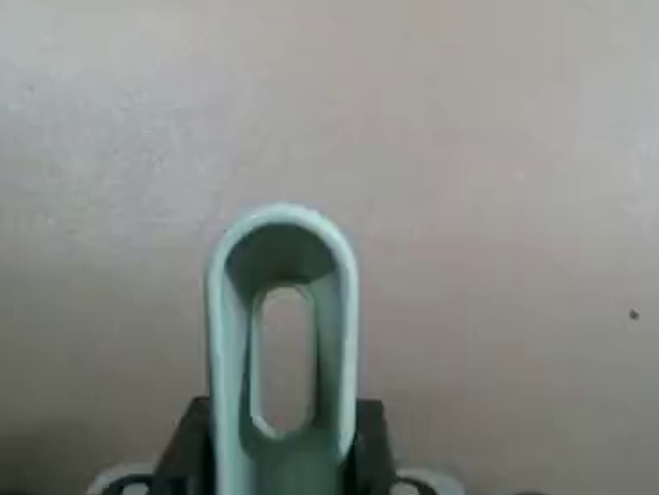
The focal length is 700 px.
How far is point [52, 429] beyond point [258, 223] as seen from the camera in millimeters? 84 mm
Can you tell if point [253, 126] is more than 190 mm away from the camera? Yes
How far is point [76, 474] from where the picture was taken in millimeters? 222 mm
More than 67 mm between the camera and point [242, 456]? Yes
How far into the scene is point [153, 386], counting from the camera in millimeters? 230 mm
